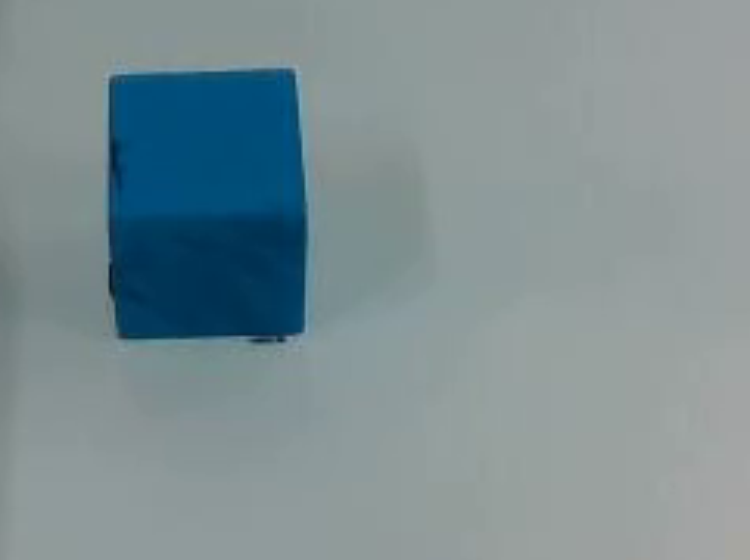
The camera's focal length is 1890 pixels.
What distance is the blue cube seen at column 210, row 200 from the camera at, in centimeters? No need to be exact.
Relative to the camera, the blue cube seen at column 210, row 200 sits at a depth of 45 cm.

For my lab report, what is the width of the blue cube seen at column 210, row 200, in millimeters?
The blue cube seen at column 210, row 200 measures 48 mm across.

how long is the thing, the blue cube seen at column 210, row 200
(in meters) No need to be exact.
The estimated length of the blue cube seen at column 210, row 200 is 0.07 m.

